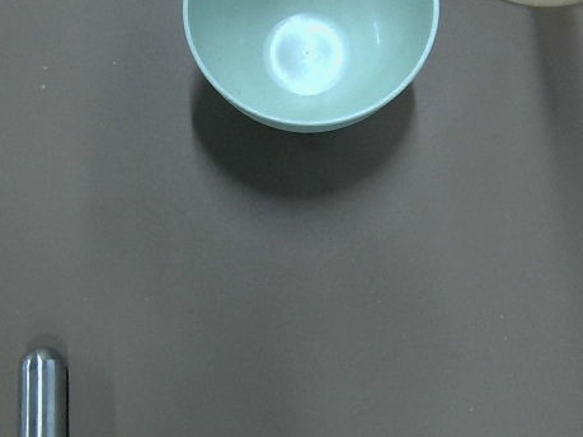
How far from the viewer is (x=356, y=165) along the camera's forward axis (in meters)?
0.351

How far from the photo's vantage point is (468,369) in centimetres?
32.7

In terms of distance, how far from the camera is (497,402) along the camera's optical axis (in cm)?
32.3

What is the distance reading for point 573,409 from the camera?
32.2 centimetres

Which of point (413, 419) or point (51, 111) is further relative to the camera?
point (51, 111)

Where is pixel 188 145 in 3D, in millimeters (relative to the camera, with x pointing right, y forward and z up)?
(-62, 354, 44)

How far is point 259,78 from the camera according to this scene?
1.150ft

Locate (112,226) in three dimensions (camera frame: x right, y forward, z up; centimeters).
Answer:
(-10.6, 34.4, -0.5)

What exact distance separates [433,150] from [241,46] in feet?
0.424

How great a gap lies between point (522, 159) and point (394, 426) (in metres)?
0.171

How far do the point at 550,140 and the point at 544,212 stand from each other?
0.145 feet

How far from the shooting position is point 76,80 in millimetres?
363

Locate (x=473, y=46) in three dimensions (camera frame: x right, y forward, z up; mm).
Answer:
(110, 367, 105)

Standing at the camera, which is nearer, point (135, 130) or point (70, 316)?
point (70, 316)

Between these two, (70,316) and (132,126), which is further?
(132,126)

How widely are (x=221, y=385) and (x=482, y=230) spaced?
0.567 feet

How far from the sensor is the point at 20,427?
0.304 metres

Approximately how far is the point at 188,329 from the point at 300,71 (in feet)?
0.546

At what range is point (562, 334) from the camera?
33.0cm

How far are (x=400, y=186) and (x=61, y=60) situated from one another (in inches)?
8.80

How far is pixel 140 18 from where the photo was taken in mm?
372
